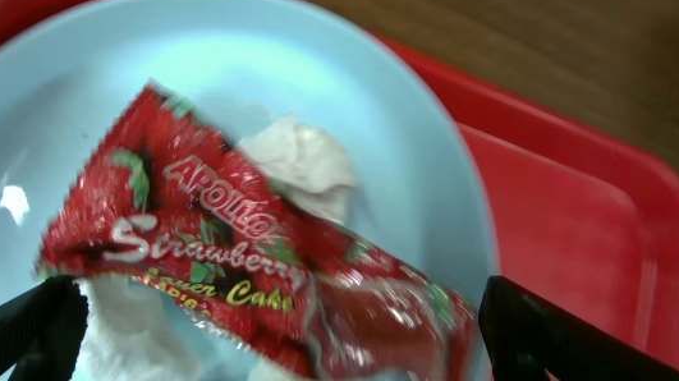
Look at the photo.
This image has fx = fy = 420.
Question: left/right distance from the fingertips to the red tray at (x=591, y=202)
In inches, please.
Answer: Estimate: 5.5 inches to the right.

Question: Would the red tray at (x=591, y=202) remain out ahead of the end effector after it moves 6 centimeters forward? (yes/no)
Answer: yes

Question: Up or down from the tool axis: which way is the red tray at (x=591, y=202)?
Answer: It's down.

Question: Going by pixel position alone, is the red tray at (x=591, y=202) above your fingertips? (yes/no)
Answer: Yes.

